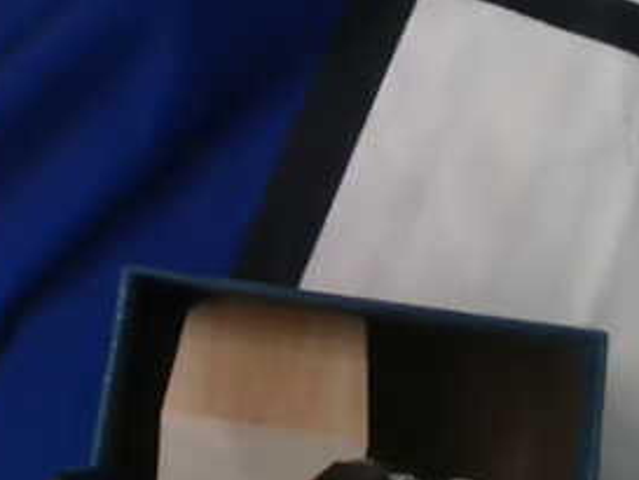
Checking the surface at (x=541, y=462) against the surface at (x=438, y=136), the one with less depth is the surface at (x=541, y=462).
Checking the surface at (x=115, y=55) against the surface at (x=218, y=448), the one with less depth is the surface at (x=218, y=448).
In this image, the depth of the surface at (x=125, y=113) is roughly 37.9 centimetres.
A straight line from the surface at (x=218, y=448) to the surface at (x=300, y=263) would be 10.4 centimetres long.
